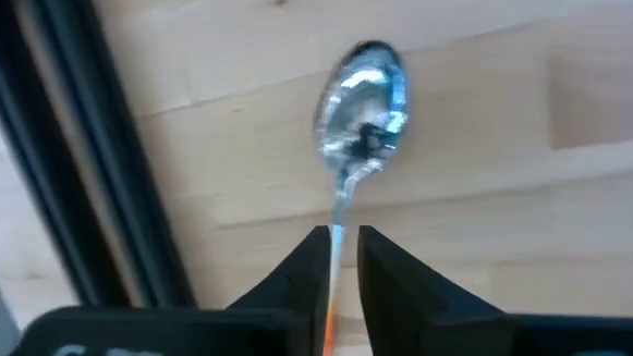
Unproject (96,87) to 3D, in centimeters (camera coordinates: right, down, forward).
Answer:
(-10.8, -4.5, 17.0)

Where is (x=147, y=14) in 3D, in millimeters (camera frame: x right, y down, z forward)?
(-79, -77, 163)

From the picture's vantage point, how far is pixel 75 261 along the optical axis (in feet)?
0.679

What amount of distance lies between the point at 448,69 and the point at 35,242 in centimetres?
27.9

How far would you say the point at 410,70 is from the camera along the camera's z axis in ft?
0.451

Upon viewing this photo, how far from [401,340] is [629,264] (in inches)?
4.83

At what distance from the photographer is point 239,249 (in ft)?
0.624

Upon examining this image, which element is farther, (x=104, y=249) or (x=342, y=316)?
(x=104, y=249)

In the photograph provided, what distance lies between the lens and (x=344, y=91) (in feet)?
0.469

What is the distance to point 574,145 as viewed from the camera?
0.128m

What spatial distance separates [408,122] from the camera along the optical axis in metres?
0.143

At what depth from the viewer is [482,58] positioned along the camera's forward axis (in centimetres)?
12.9

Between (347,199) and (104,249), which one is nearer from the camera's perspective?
(347,199)

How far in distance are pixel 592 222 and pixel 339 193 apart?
0.323 ft

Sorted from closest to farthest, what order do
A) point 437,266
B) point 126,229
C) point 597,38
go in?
point 597,38 → point 437,266 → point 126,229

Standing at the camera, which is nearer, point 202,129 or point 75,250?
point 202,129

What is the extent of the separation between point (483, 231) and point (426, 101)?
0.194ft

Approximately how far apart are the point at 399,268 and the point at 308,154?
9.3 centimetres

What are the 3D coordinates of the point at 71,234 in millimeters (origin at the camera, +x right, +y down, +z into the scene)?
(-144, 33, 202)

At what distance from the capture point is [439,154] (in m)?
0.143

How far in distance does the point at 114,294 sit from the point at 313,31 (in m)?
0.200

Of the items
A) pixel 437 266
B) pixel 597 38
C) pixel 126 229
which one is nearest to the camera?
pixel 597 38

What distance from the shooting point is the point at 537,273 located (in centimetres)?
14.6
